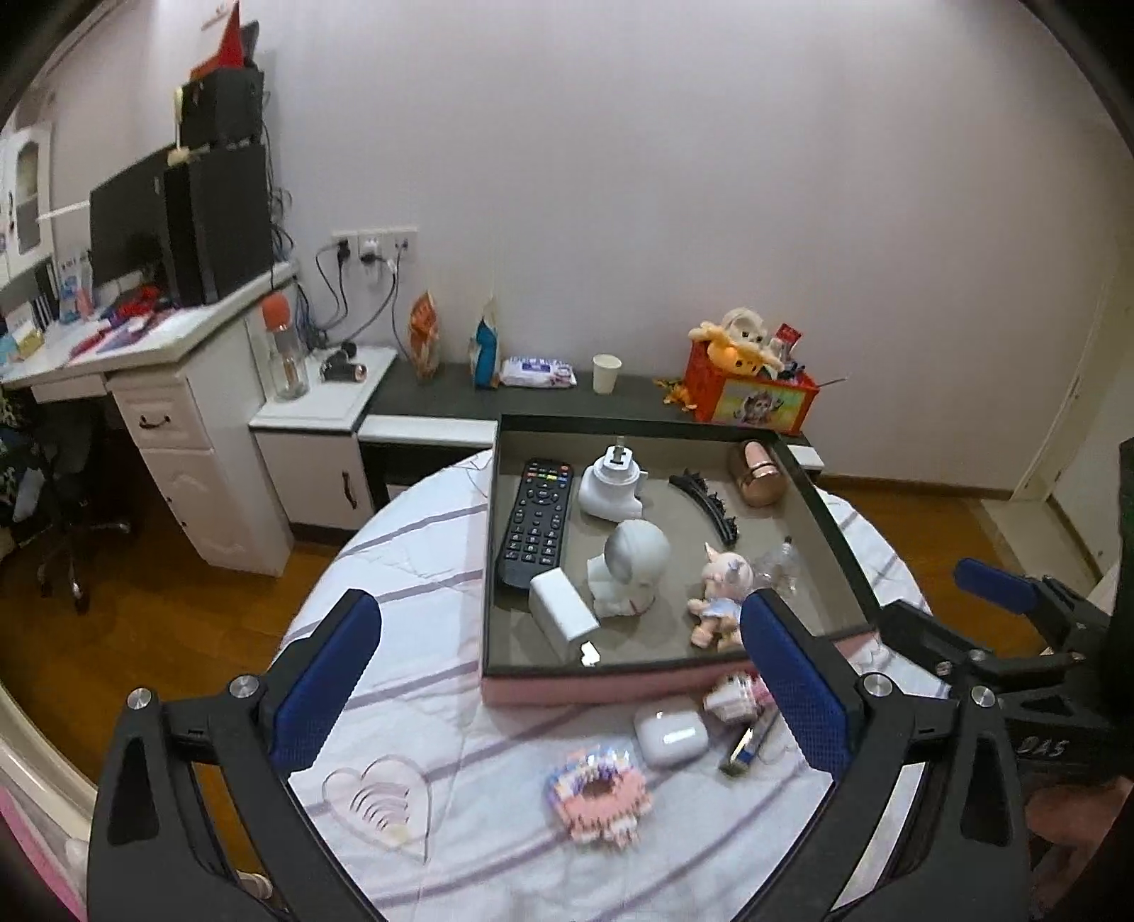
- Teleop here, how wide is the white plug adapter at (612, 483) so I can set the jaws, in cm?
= 4.8
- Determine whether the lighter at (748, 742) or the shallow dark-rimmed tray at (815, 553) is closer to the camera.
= lighter
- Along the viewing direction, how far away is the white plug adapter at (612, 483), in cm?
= 34.4
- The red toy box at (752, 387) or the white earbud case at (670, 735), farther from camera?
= red toy box
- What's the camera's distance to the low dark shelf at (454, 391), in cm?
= 108.1
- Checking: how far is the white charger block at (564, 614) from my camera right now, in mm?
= 253
